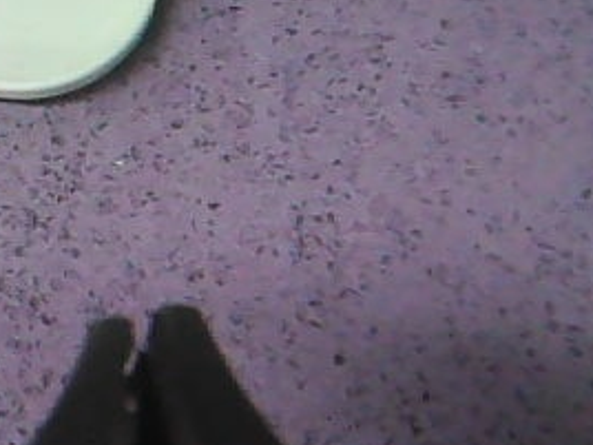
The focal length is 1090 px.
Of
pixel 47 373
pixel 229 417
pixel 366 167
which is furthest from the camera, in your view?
pixel 366 167

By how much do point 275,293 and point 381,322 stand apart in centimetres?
2.6

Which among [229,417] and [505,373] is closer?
[229,417]

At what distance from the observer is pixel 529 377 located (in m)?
0.265

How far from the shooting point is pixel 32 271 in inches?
10.51

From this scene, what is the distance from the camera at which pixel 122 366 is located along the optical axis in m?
0.101

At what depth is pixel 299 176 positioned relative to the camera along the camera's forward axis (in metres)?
0.279

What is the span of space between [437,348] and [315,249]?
36 mm

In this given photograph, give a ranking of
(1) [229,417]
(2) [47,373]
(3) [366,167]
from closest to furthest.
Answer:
(1) [229,417] < (2) [47,373] < (3) [366,167]

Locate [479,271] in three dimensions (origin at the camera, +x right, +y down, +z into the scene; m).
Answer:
(0.043, 0.011, 0.273)

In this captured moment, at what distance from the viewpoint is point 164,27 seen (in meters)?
0.291

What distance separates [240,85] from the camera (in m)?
0.286

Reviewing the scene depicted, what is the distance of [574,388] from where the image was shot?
0.265 m

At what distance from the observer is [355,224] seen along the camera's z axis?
275 millimetres

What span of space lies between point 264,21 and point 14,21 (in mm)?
68

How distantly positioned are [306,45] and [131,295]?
8.2 centimetres

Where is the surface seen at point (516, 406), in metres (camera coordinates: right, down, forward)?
(0.049, 0.041, 0.263)

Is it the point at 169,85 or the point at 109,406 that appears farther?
the point at 169,85

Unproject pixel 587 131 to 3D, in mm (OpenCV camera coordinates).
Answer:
(72, -23, 286)

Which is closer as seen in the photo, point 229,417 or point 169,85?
point 229,417

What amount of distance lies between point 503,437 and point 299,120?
8.8 centimetres

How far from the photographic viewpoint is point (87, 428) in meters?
0.089

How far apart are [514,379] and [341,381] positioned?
39 mm
